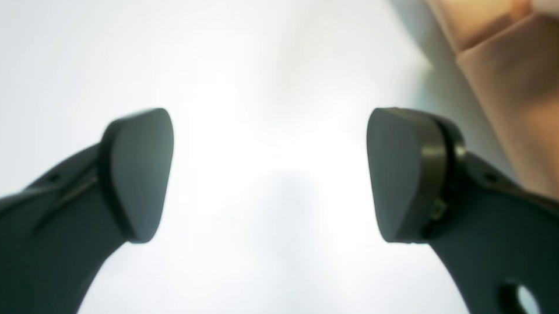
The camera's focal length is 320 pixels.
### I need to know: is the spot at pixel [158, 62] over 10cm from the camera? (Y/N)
Y

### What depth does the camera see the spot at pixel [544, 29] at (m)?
Somewhere near 0.143m.

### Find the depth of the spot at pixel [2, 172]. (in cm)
The camera is 20.1cm from the spot at pixel [2, 172].

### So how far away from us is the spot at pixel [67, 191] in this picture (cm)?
The depth is 6.5cm.

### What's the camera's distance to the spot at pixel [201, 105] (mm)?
The camera is 184mm from the spot at pixel [201, 105].

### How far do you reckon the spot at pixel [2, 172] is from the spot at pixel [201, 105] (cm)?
Around 14.0cm, point to point.

